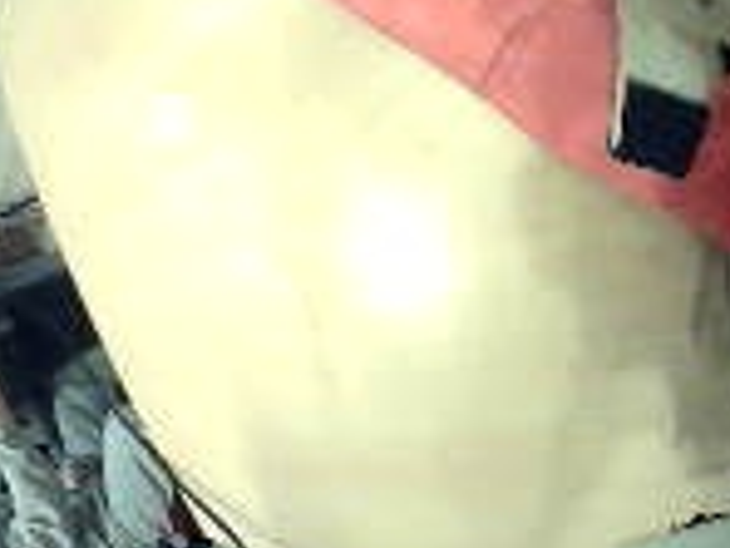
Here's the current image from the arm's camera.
Who's closer to the camera, the surface at <254, 190> or the surface at <500, 150>?
surface at <500, 150>
Give an estimate of the distance between the surface at <540, 362> and the surface at <254, 190>. (Unit: millimetres)
137
How far off is the surface at <357, 293> from whoever took this picture in millimetres?
160
Depth-wise, which is further back, the surface at <268, 446> or the surface at <540, 362>?
surface at <268, 446>
dist the surface at <209, 41> to the surface at <268, 446> in millimetres?
233
Can you tell how far the surface at <209, 41> is from the camera in millimetres?
143
